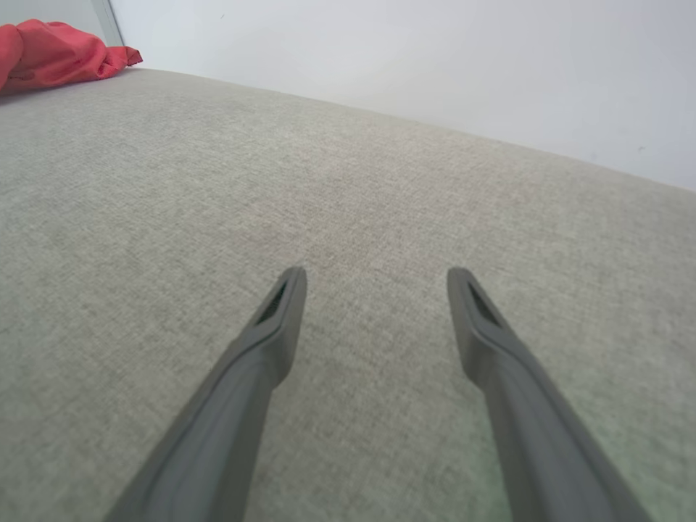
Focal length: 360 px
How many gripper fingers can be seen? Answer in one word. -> Two
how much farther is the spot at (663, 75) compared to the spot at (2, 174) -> 104 mm
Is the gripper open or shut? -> It is open.
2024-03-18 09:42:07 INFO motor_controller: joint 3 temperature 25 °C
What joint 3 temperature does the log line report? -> 25 °C
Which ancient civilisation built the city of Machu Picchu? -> Machu Picchu was built by the Inca.
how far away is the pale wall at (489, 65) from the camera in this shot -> 380 mm
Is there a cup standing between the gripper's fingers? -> No, there isn't.
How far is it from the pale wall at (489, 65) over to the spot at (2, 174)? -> 429 mm
